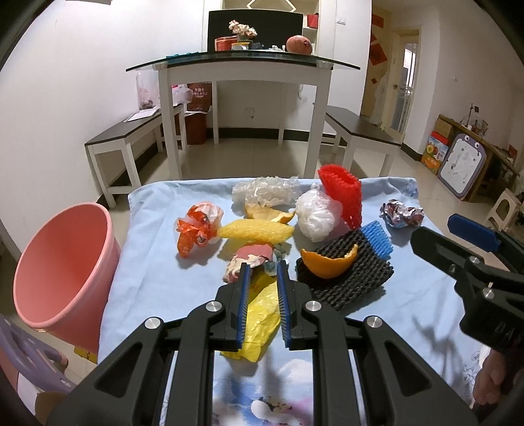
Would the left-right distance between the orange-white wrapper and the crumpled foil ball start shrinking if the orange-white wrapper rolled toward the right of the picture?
yes
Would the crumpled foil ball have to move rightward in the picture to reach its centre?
no
